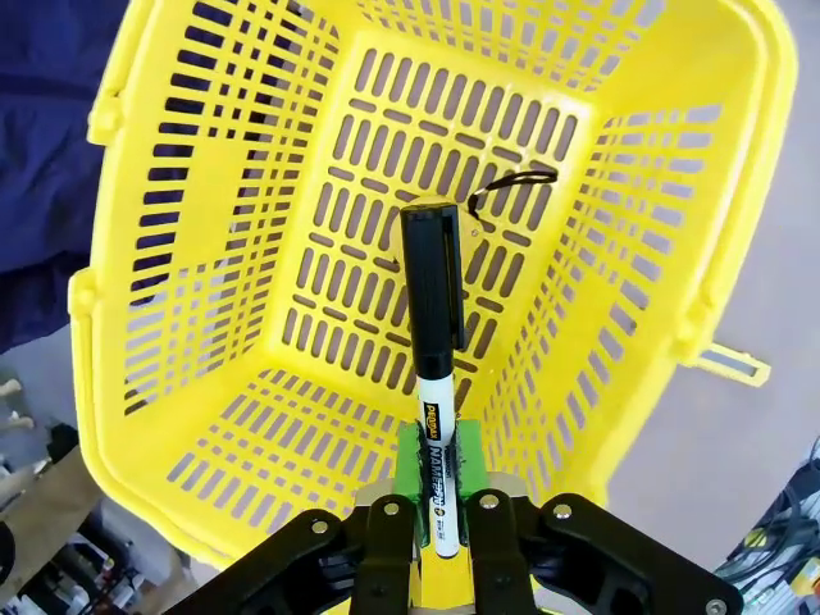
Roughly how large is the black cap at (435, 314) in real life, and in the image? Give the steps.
Physical span ≈ 4.7 cm
Edges: (428, 205), (440, 377)
Span in the image = √((440 − 428)² + (377 − 205)²) = 172 px
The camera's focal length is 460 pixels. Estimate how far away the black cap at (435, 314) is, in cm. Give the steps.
Depth = focal length × physical span / span in the image = 460 × 4.7 / 172 = 12.6 cm
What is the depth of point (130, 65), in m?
0.152
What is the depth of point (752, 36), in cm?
11.2
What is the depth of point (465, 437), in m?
0.136
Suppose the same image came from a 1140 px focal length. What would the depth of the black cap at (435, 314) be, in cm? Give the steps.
Depth = focal length × physical span / span in the image = 1140 × 4.7 / 172 = 31.2 cm
